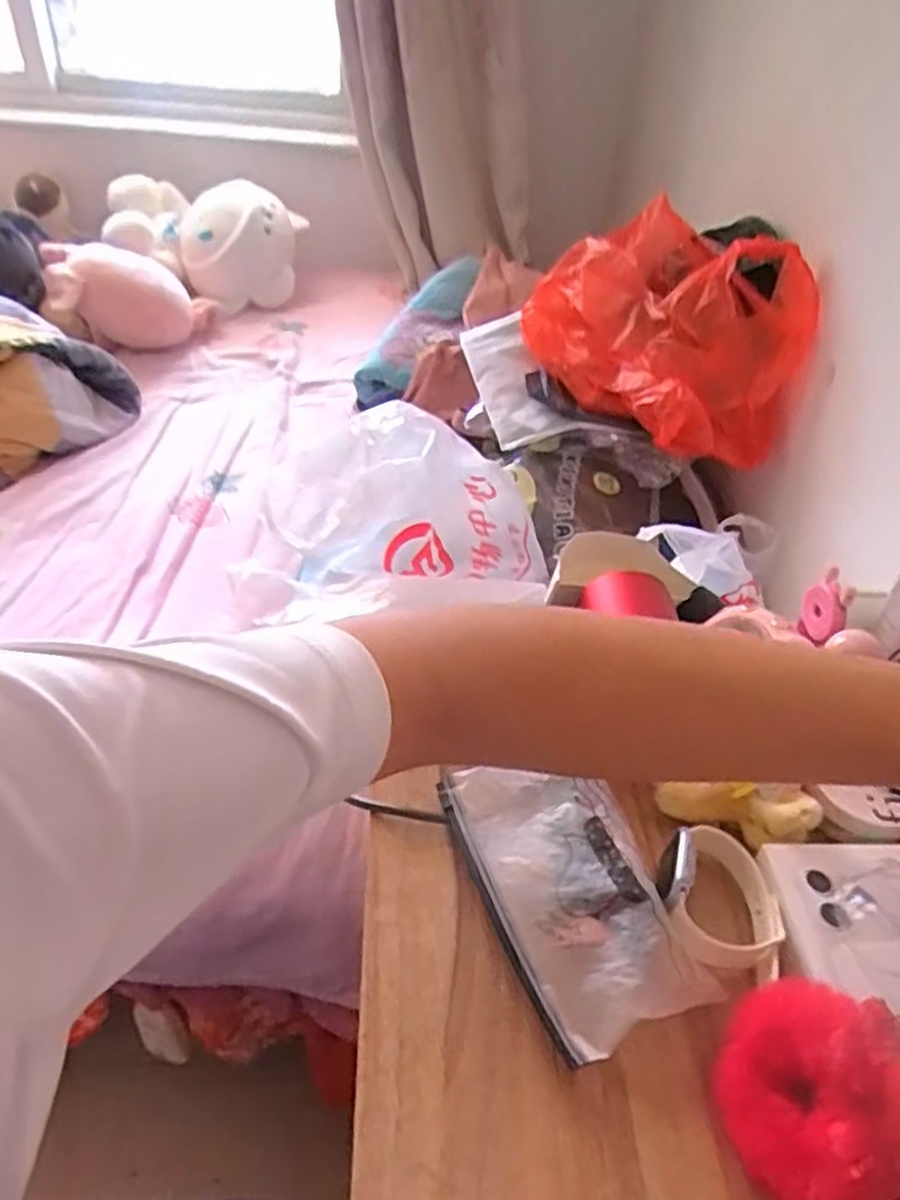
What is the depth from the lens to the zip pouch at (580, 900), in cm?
42.2
